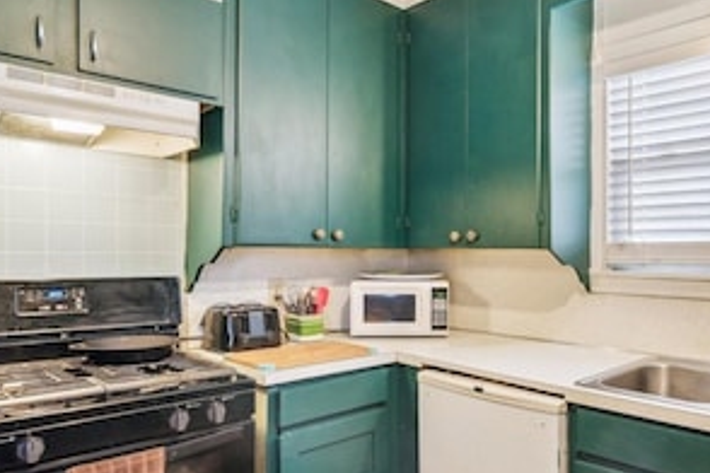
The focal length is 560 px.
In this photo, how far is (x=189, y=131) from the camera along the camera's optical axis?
6.76 feet

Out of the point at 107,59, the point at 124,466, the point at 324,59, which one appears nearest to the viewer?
the point at 124,466

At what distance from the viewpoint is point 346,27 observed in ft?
8.46

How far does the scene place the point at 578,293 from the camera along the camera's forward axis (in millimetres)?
2191

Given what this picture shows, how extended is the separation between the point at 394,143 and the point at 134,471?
176 centimetres

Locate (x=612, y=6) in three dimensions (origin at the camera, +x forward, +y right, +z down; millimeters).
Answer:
(2064, 1019, -897)

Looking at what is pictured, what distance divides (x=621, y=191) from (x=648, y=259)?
0.29 m

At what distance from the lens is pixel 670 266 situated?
6.30ft

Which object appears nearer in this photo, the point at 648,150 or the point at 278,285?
the point at 648,150

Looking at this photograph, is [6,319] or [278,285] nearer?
[6,319]

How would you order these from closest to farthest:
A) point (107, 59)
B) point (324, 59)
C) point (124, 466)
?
point (124, 466) < point (107, 59) < point (324, 59)

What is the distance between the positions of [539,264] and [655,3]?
3.66 ft

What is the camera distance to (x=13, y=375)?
184cm

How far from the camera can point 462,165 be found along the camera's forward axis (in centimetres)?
244

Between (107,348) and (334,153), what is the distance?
1.16m

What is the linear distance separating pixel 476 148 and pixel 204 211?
112 centimetres

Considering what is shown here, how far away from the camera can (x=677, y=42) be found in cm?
184

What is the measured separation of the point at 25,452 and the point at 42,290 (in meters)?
0.76

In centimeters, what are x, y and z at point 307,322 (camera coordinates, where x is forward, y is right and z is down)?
(251, -16, 38)

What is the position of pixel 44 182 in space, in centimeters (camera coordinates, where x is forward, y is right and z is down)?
(218, -100, -17)

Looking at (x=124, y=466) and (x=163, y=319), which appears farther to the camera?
(x=163, y=319)

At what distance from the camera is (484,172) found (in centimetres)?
233

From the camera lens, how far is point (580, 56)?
2140 mm
